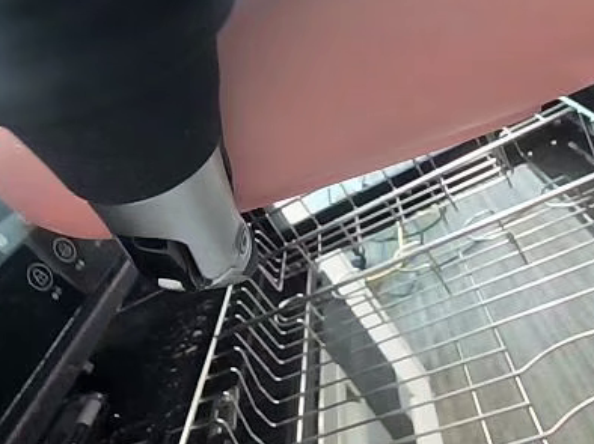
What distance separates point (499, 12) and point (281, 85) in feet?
0.169

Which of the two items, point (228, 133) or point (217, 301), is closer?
point (228, 133)

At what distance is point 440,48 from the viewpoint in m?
0.107

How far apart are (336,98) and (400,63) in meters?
0.016

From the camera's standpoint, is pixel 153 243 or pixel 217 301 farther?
pixel 217 301

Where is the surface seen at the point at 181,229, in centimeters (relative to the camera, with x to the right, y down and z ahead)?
(-2.1, 0.1, 8.1)

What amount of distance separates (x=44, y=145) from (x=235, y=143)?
0.040 m

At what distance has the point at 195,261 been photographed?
9.1 centimetres

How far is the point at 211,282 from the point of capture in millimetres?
104

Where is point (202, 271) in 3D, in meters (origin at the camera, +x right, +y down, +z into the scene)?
(-0.020, 0.011, 0.097)

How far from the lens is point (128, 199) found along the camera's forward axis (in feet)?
0.239

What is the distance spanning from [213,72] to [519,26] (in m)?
0.077

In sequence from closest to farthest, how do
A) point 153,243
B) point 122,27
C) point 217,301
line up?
1. point 122,27
2. point 153,243
3. point 217,301

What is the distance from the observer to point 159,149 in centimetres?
6.6

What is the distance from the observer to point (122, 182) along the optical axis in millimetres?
70

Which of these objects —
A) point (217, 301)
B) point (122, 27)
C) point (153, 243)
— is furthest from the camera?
point (217, 301)

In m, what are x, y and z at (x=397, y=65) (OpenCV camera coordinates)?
(0.023, -0.036, 0.107)

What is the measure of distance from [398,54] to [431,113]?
1.6 cm

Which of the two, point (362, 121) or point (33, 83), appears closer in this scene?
point (33, 83)

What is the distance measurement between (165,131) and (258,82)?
0.128ft

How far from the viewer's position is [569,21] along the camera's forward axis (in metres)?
0.107

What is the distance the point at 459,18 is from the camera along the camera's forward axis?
0.105 m

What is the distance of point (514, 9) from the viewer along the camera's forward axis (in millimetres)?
106
